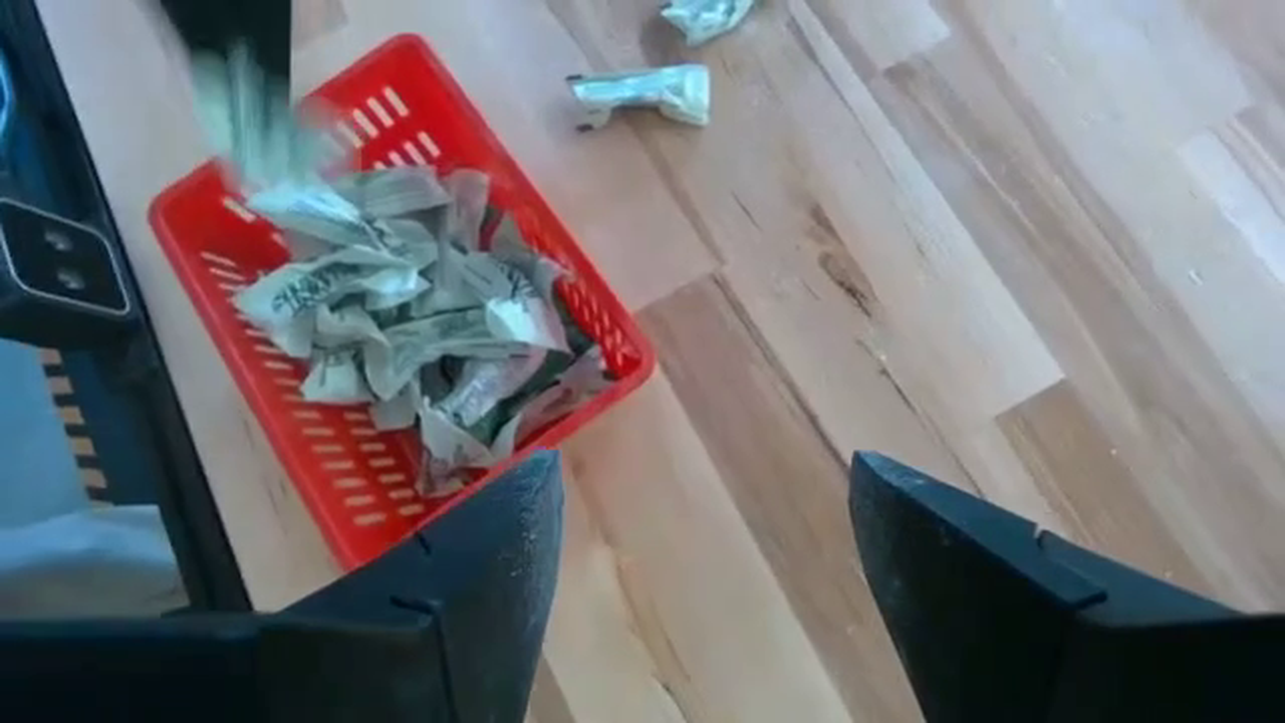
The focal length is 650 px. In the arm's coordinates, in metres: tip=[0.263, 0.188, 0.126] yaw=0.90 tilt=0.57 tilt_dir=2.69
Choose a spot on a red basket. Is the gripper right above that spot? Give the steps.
Red basket: at (412, 121)
Spot straight below the gripper: (732, 485)
Error right in the image: about -0.121 m
Error up in the image: about 0.138 m
Image right, in the arm's axes = (cos(yaw), sin(yaw)) = (cos(0.90), sin(0.90)) = (0.622, 0.783)
Image up, in the arm's axes = (-sin(yaw), cos(yaw)) = (-0.783, 0.622)
Move = error right * image right + error up * image up = -0.121 * (0.622, 0.783) + 0.138 * (-0.783, 0.622) = (-0.183, -0.009) m
Goal = tip + move = (0.263, 0.188) + (-0.183, -0.009) = (0.080, 0.179) m
Length of the move = sqrt((-0.183)^2 + (-0.009)^2) = 0.183 m
Lined up (within 0.02 m)? 0.183 >= 0.02, so no
